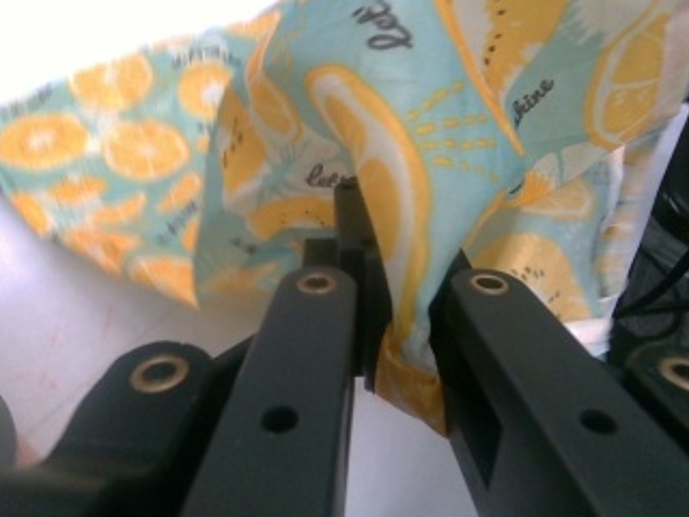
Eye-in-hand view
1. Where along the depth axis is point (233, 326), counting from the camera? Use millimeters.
248 millimeters
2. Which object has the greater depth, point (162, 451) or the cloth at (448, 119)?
The cloth at (448, 119)
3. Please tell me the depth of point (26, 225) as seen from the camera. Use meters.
0.260 meters
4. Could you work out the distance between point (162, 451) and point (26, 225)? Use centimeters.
26.5 centimeters
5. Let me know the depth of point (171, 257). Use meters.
0.242 meters
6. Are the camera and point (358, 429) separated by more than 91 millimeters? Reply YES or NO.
YES
